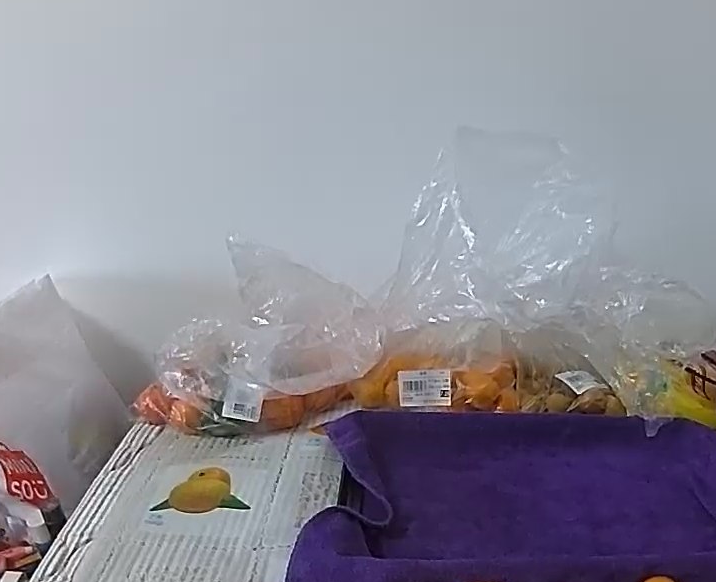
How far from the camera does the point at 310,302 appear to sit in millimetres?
538

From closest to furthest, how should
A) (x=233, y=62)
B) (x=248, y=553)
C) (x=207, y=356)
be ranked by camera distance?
(x=248, y=553)
(x=207, y=356)
(x=233, y=62)

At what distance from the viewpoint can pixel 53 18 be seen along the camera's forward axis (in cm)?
65.4

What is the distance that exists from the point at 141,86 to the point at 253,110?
0.471 feet

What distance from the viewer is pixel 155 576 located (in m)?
0.403

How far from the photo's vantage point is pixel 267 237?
27.96 inches

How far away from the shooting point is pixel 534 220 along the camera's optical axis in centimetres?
55.4

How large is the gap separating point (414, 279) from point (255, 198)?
0.825ft

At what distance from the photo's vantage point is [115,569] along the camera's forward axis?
1.349ft

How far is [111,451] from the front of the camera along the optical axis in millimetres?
680

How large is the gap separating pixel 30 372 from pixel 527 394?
0.538m

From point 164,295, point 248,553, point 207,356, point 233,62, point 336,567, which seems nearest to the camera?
point 336,567

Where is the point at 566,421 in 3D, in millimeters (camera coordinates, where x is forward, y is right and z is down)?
(536, 192, 117)

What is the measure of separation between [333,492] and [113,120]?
509 mm

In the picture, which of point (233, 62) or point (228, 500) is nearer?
point (228, 500)

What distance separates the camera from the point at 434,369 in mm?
615

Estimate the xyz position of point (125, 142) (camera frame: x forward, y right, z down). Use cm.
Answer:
(69.4, -27.8, -19.1)

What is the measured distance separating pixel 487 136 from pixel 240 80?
29.5 cm

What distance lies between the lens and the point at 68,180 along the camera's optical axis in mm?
712

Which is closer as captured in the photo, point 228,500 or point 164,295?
point 228,500

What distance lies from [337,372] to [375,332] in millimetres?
48

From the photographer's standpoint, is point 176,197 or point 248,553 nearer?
point 248,553

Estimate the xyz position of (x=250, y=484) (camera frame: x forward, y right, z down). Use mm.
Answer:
(514, -97, 164)
